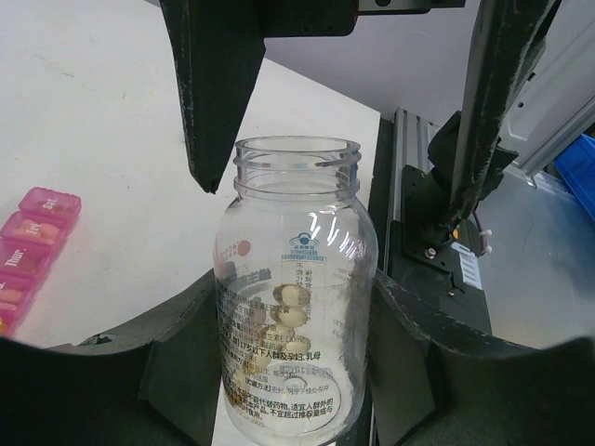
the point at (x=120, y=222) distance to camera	13 inches
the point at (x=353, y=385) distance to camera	4 inches
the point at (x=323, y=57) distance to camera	27 inches
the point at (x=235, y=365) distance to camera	4 inches
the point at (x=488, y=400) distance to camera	2 inches
